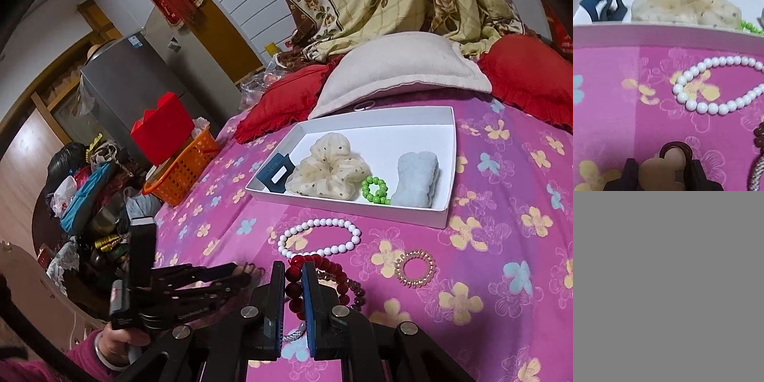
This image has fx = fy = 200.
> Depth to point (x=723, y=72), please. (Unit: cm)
Somewhere near 19.9 cm.
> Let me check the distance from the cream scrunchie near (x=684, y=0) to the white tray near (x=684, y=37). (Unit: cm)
Roughly 6.0 cm.
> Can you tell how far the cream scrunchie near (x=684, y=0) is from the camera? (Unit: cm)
About 22.1 cm.
